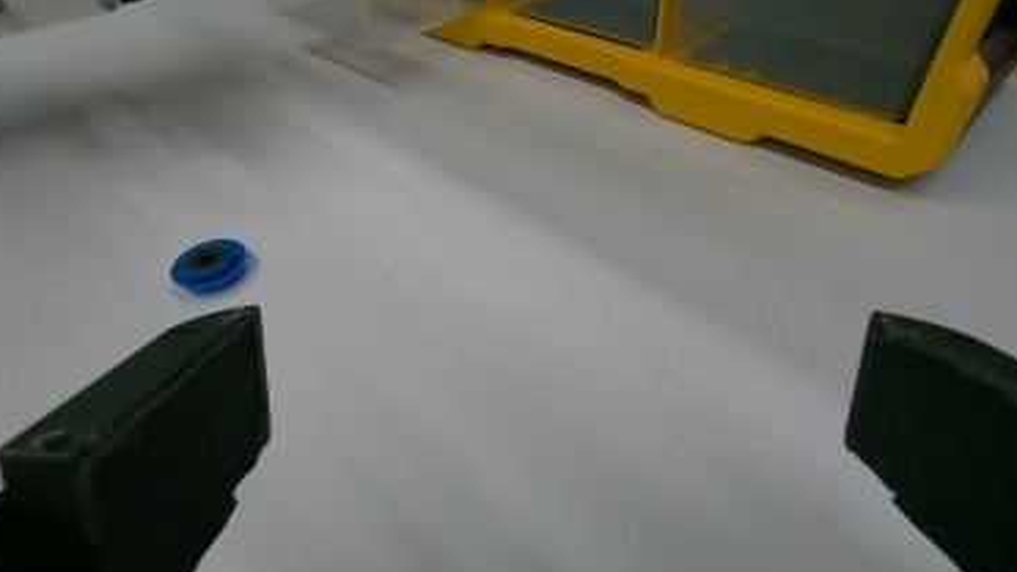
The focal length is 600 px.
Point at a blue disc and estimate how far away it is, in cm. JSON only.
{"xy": [207, 268], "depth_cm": 23.4}
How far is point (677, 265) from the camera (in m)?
0.229
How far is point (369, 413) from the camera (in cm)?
18.9
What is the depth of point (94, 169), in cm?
31.3
